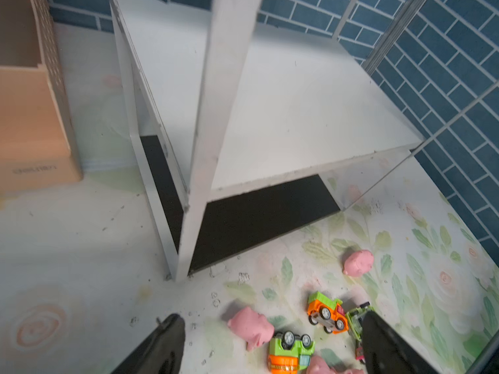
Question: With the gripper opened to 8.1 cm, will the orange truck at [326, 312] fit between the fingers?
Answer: Yes.

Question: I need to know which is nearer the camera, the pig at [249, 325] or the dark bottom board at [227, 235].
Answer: pig

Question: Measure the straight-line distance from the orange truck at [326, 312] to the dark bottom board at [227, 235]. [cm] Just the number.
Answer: 15.1

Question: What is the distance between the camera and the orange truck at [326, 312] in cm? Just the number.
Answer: 26.8

